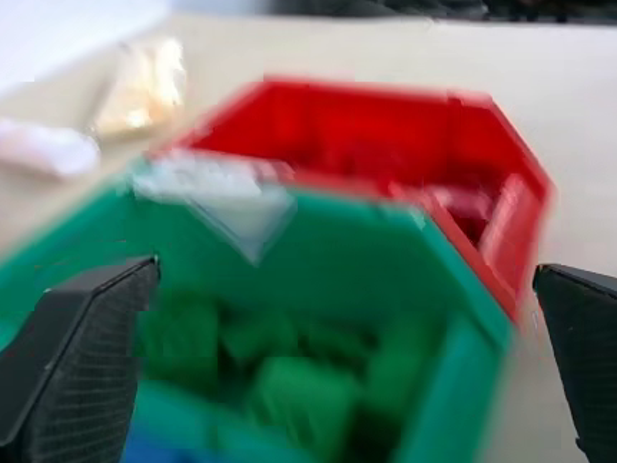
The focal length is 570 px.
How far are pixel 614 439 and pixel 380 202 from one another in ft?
0.494

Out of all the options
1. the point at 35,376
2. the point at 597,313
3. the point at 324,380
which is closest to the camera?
the point at 35,376

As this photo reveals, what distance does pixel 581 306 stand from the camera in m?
0.087

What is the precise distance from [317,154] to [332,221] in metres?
0.149

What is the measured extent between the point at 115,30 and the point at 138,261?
0.691 m

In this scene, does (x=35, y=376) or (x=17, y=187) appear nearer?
(x=35, y=376)

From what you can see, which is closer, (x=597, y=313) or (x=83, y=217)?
(x=597, y=313)

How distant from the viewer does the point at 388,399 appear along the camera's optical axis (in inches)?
8.01

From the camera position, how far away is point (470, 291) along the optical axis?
8.49 inches

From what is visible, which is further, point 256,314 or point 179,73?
point 179,73

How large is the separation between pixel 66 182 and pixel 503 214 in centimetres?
32.6

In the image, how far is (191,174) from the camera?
0.825 feet

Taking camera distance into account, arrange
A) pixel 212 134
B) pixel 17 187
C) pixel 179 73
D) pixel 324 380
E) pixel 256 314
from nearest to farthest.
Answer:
pixel 324 380
pixel 256 314
pixel 212 134
pixel 17 187
pixel 179 73

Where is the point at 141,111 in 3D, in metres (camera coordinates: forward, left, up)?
(0.499, 0.147, 0.106)

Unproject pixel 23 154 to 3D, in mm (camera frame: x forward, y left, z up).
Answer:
(462, 234, 63)

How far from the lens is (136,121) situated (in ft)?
1.592

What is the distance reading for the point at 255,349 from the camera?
0.242m

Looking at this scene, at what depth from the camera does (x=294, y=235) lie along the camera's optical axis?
23.5 centimetres

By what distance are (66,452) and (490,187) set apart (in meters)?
0.272

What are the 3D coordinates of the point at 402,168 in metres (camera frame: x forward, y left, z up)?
(0.333, -0.055, 0.037)

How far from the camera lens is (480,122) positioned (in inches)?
12.24

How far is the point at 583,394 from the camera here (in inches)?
3.35

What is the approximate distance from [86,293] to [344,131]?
29.1 cm
